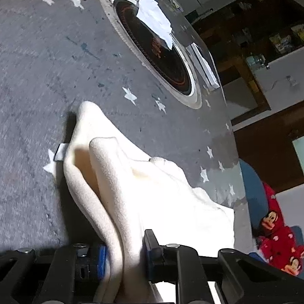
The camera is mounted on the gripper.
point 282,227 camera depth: 4.7 feet
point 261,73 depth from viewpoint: 9.1 feet
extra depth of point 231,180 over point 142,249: 1.2 feet
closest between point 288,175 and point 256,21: point 288,175
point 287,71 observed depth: 8.4 feet
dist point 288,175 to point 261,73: 4.3 feet
